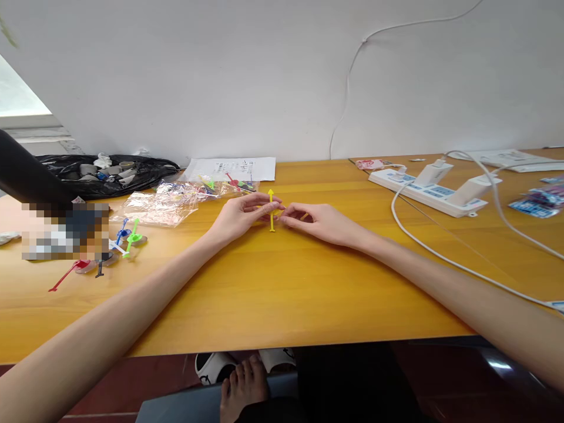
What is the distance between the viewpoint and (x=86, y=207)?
1.543 feet

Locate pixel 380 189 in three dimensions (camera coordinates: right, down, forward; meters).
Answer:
(0.232, -0.069, 0.473)

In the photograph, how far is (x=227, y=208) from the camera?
289 millimetres

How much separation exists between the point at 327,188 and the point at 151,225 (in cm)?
41.5

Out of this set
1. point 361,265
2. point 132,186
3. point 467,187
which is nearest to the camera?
point 361,265

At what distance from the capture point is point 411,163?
0.635m

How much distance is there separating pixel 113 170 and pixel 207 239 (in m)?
0.505

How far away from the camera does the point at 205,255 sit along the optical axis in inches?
9.51

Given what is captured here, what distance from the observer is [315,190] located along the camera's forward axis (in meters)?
0.483

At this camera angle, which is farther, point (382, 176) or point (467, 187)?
point (382, 176)

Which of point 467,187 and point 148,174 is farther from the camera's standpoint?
point 148,174

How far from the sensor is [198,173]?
0.523m

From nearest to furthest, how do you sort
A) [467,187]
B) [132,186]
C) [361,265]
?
[361,265] < [467,187] < [132,186]

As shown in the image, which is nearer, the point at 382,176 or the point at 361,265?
the point at 361,265

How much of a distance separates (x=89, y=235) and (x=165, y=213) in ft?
1.138

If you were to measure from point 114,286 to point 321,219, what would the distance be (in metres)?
0.323

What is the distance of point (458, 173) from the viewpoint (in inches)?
26.95

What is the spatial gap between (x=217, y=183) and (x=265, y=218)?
0.653 feet

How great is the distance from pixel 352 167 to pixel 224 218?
0.481 m

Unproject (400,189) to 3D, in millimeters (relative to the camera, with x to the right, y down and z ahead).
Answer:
(258, -65, 444)

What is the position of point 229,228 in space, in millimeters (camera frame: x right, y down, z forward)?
(-79, 33, 271)

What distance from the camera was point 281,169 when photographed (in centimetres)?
65.9

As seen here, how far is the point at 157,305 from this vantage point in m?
0.194
